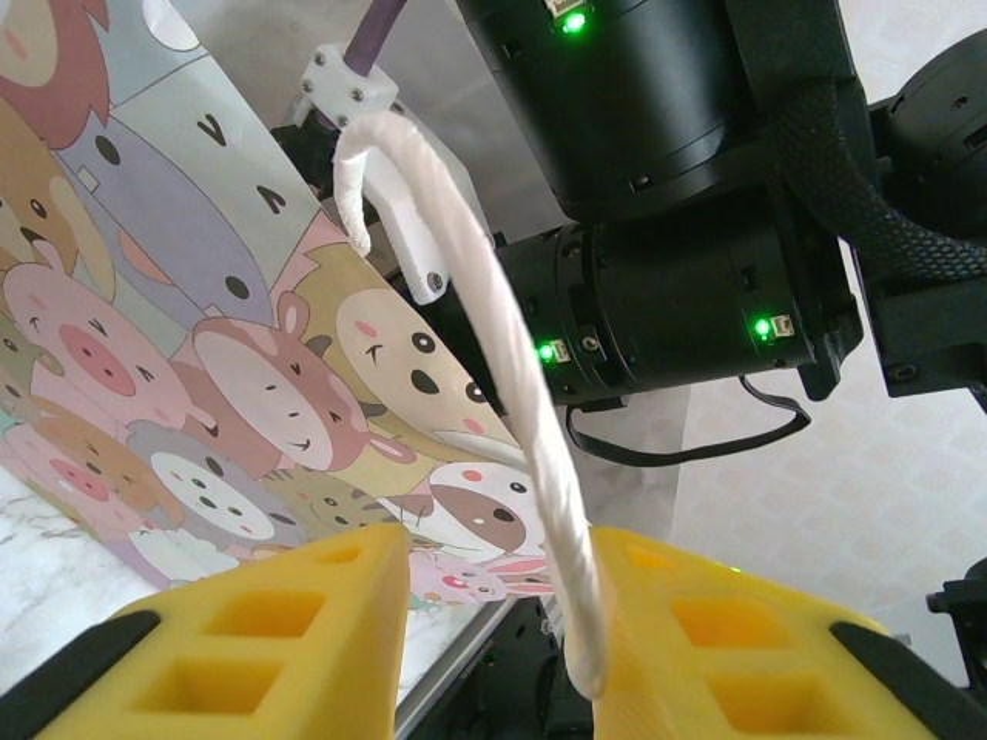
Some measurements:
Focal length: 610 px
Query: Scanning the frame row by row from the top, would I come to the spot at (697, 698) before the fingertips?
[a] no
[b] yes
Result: [a]
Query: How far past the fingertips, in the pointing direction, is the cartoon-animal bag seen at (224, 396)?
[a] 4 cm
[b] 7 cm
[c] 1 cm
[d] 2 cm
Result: [b]
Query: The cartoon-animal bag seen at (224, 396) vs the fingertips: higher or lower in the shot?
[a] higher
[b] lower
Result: [a]
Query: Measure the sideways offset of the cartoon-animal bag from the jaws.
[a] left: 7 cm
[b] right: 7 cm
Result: [a]
